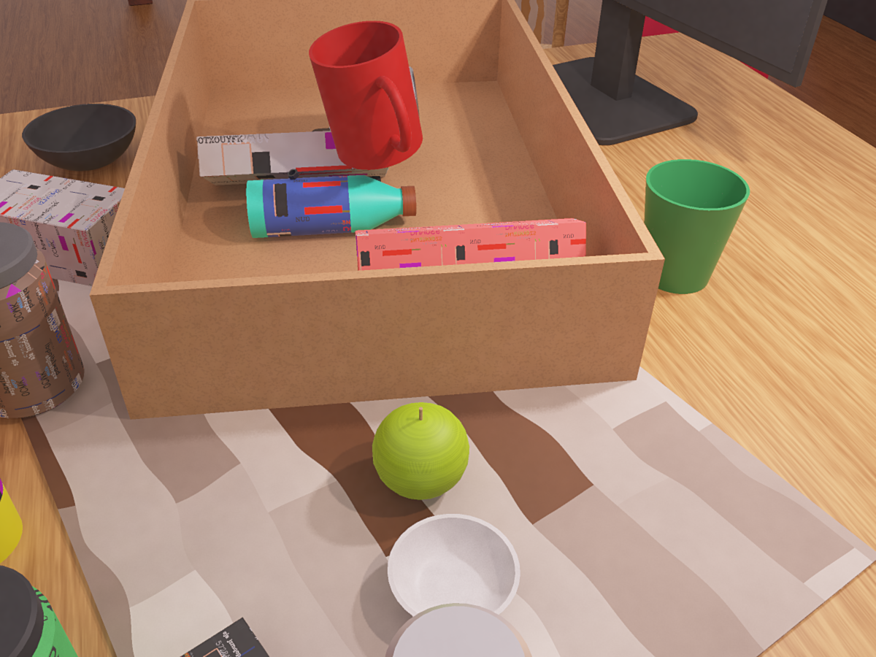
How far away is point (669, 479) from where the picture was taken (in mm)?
585

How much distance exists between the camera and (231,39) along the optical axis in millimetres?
1032

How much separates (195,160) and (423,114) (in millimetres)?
287

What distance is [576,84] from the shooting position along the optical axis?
1095 mm

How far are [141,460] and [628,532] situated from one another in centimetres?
34.9

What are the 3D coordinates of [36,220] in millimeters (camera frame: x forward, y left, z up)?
(718, 353, 95)

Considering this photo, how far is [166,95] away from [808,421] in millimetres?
647

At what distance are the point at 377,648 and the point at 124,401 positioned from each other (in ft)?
0.958

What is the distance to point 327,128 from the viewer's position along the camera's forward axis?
0.978 meters

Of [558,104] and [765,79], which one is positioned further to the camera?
[765,79]

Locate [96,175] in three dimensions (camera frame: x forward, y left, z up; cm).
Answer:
(91.3, 38.2, 17.1)

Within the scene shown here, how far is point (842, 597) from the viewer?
518 mm

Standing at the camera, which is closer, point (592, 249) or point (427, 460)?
point (427, 460)

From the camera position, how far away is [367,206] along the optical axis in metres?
0.785

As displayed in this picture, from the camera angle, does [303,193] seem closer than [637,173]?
Yes

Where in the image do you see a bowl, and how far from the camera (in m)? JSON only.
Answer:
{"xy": [453, 565], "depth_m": 0.524}

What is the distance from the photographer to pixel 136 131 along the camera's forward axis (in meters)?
0.997

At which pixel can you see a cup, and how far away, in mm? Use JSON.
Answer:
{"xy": [690, 227], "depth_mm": 701}

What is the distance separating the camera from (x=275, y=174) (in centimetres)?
81.9
